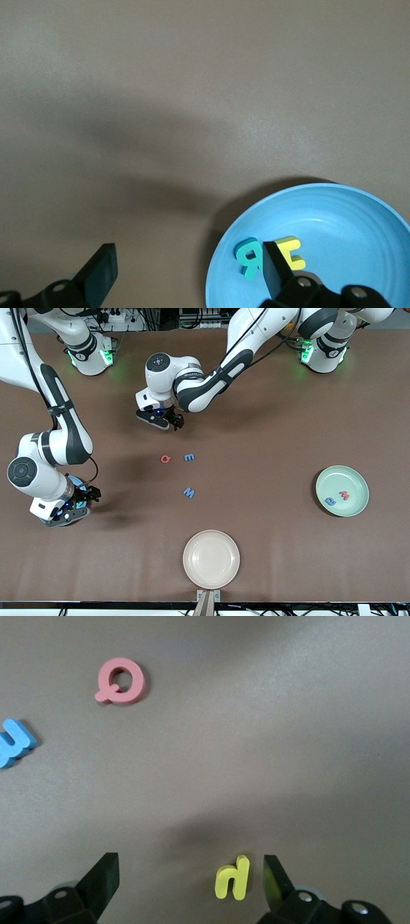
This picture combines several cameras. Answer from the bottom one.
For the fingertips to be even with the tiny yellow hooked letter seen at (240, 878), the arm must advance 0.02 m.
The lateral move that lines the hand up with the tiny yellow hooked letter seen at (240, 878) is 0.04 m right.
